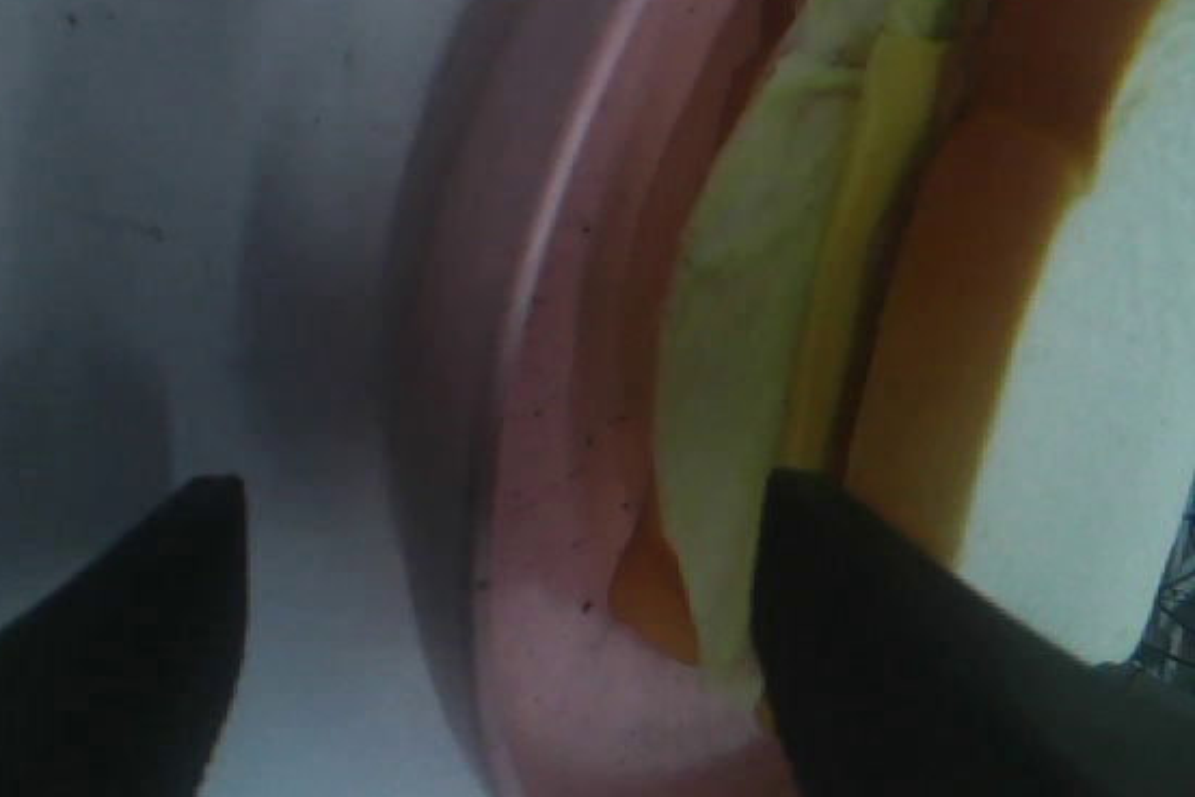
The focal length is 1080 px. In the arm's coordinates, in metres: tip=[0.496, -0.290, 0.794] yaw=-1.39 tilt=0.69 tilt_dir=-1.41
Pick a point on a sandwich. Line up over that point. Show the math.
Sandwich: at (936, 335)
Going straight down, the gripper lands at: (469, 527)
Error right in the picture ≈ 0.066 m
Error up in the picture ≈ 0.011 m
Picture right, in the arm's axes = (cos(yaw), sin(yaw)) = (cos(-1.39), sin(-1.39)) = (0.180, -0.984)
Picture up, in the arm's axes = (-sin(yaw), cos(yaw)) = (0.984, 0.180)
Move = error right × picture right + error up × picture up = 0.066 × (0.180, -0.984) + 0.011 × (0.984, 0.180) = (0.023, -0.063) m
Target = tip + move = (0.496, -0.290) + (0.023, -0.063) = (0.519, -0.353) m
Distance to move = √(0.023² + (-0.063)²) = 0.067 m
Lined up before the move (within 0.02 m)? 0.067 ≥ 0.02, so no
